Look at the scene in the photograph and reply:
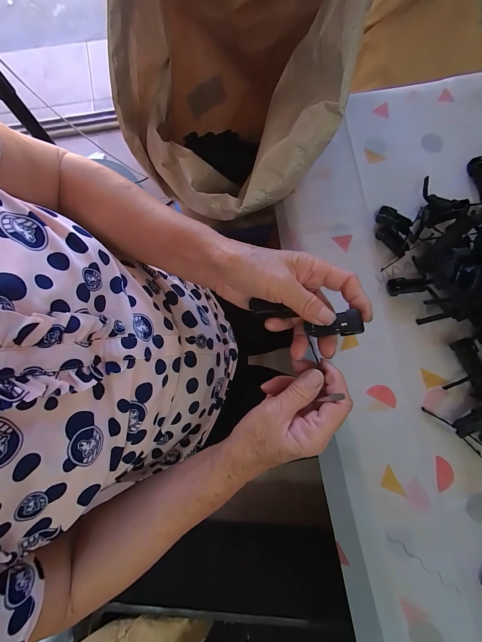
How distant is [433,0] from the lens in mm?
484

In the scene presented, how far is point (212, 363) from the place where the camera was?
323 millimetres

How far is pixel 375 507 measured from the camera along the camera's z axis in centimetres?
28.8

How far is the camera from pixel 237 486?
0.758 ft

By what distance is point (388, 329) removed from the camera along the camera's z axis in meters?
0.327

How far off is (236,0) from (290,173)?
0.250 metres

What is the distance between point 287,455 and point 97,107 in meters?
1.413

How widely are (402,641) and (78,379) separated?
16.95 inches

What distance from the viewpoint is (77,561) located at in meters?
0.236

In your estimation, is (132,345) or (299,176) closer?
(132,345)

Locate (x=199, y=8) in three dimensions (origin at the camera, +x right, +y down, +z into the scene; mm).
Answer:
(-62, -466, 373)

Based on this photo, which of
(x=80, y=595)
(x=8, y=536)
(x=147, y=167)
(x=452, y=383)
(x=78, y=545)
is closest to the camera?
(x=8, y=536)

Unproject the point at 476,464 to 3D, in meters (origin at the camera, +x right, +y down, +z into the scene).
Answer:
(0.283, 0.173, 0.301)

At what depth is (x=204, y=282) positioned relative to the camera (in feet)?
0.808

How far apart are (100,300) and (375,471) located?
0.354 m

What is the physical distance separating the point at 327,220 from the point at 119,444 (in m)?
0.362

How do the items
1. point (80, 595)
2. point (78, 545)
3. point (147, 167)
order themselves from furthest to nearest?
1. point (147, 167)
2. point (78, 545)
3. point (80, 595)

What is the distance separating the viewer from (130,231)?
0.258m

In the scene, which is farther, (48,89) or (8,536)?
(48,89)

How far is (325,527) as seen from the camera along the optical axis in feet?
2.482

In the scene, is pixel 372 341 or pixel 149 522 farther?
pixel 372 341

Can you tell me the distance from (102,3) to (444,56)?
58.36 inches

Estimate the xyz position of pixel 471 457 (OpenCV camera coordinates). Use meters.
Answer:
(0.278, 0.165, 0.302)
